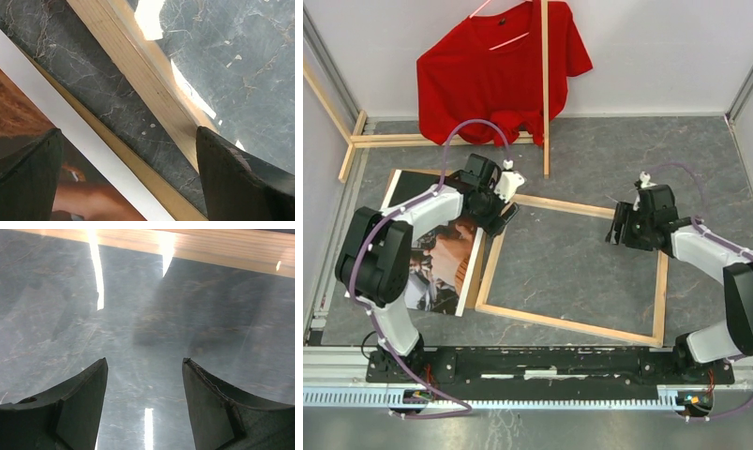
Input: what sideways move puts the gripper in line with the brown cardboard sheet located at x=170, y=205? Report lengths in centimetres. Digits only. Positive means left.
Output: -2.7
